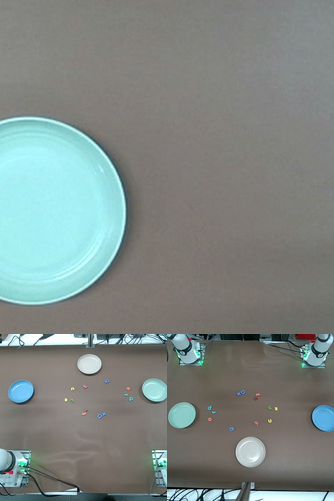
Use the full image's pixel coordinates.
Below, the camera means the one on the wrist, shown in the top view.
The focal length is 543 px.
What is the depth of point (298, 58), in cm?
56.1
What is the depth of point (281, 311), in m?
0.608
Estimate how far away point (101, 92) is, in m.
0.570
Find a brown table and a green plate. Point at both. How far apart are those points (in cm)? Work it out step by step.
Brown table: pixel (313, 53), depth: about 56.1 cm
Green plate: pixel (31, 211), depth: about 58.7 cm
Difference in the image plane: about 33.9 cm
Depth difference = 58.7 - 56.1 = 2.6 cm
Straight-line distance = sqrt(difference in the image plane^2 + depth difference^2) = sqrt(33.9^2 + 2.6^2) = 34.0 cm
